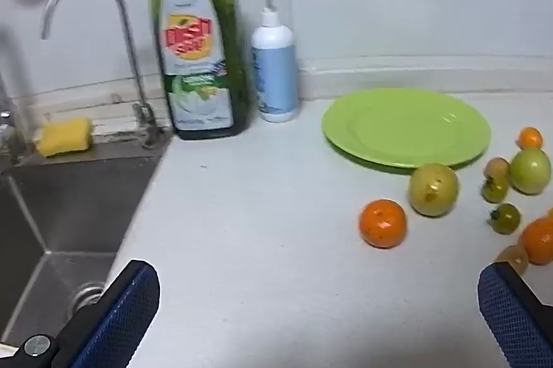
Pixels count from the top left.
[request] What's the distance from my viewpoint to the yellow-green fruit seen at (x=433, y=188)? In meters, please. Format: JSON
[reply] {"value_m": 0.335}
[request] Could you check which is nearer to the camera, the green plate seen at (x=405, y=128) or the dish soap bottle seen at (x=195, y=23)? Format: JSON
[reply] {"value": "dish soap bottle"}
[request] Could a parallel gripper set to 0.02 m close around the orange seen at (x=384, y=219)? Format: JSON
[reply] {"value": false}
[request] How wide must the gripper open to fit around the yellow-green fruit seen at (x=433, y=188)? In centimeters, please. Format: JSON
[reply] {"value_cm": 4.7}
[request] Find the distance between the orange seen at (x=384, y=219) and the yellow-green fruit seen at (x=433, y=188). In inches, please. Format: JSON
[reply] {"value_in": 2.3}
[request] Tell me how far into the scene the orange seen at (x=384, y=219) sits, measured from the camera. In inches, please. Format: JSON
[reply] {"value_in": 12.4}
